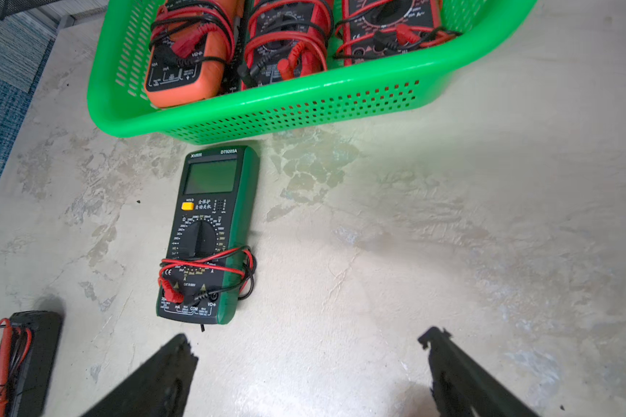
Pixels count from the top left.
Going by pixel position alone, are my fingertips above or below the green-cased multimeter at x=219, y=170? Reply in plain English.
In the photo, the fingertips are below the green-cased multimeter at x=219, y=170.

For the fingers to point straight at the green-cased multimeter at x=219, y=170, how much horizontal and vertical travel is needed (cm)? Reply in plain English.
Lining up the fingers on the green-cased multimeter at x=219, y=170 means moving them 9.9 centimeters to the left and 0.6 centimeters up.

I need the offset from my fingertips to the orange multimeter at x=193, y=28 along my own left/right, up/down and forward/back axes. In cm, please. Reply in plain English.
Along the gripper's own axes, the orange multimeter at x=193, y=28 is offset from the fingertips by 11.8 centimeters to the left, 13.1 centimeters up and 23.2 centimeters forward.

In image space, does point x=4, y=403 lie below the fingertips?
Yes.

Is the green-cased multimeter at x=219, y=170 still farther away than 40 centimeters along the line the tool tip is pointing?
no

